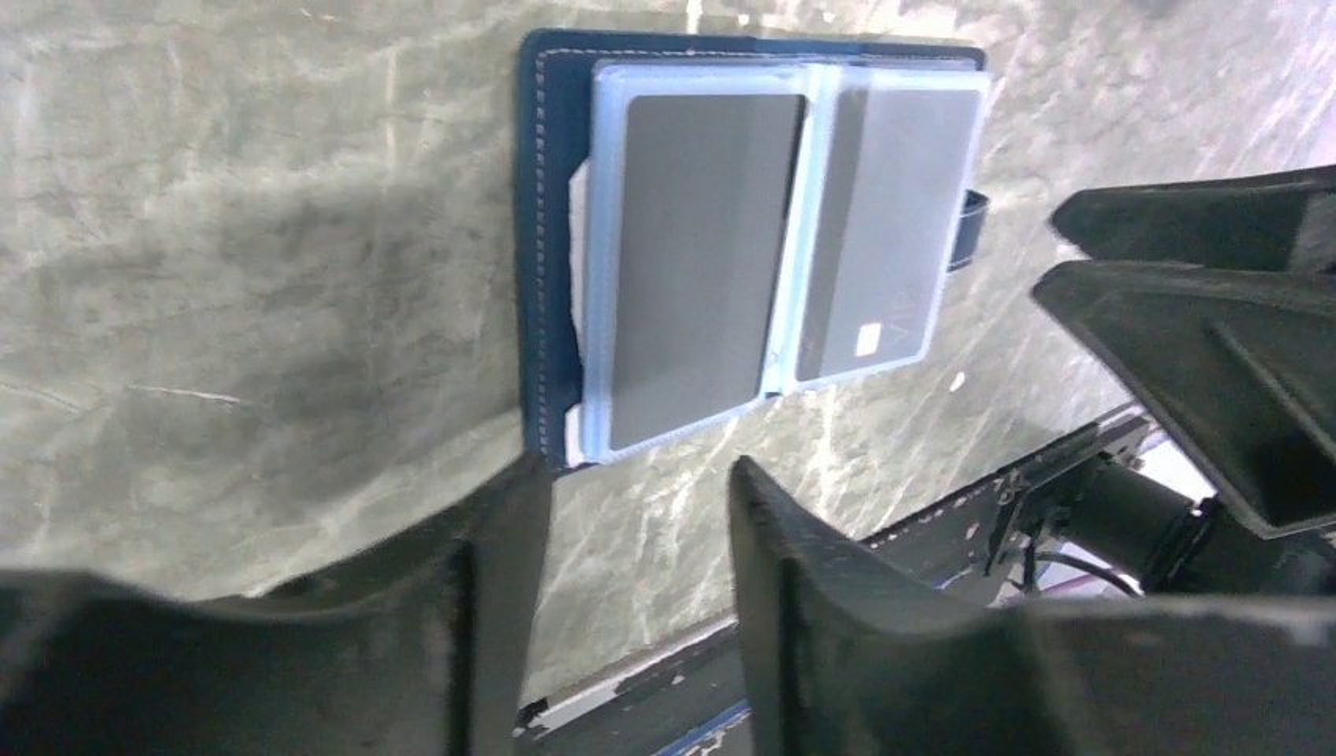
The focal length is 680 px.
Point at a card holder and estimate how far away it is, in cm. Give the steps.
Pixel: (772, 235)
Edge pixels: (747, 409), (752, 39)
Size in the image = sqrt((752 - 747)^2 + (409 - 39)^2) = 370 px
Actual size: about 9.8 cm
Depth = focal length * actual size / size in the image = 680 * 9.8 / 370 = 18.0 cm
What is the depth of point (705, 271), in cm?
16.8
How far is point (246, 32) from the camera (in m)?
0.105
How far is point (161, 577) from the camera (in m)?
0.132
